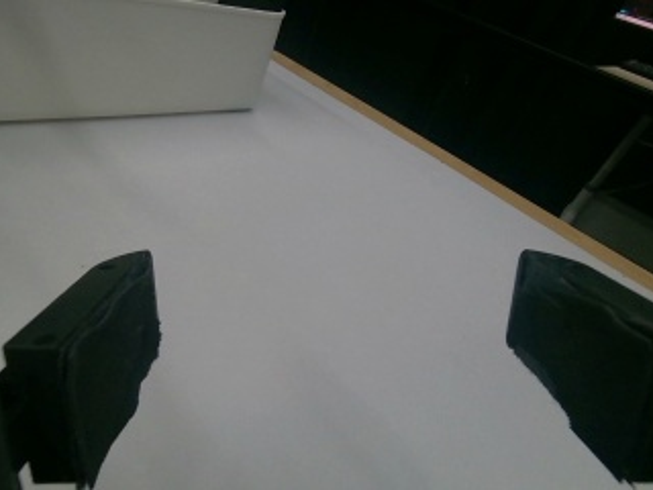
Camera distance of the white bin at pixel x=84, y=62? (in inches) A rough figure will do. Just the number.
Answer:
12
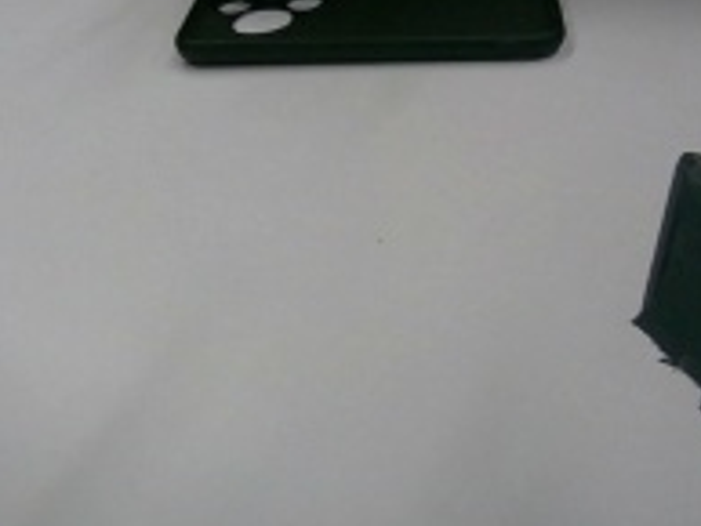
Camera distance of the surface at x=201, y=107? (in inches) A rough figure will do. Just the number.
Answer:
13
